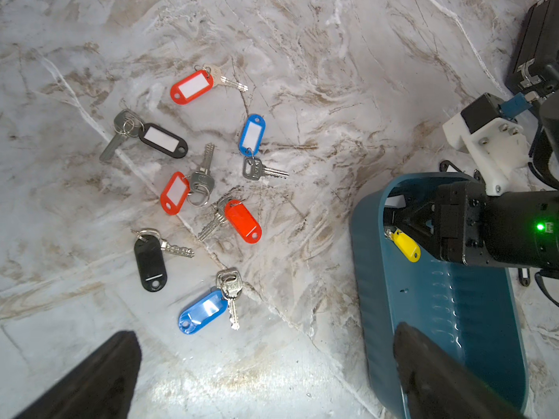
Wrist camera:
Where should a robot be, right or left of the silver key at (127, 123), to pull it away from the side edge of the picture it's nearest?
right
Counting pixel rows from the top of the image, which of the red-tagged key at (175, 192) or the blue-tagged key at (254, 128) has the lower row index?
the blue-tagged key
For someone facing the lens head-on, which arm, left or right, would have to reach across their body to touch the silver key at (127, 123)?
left
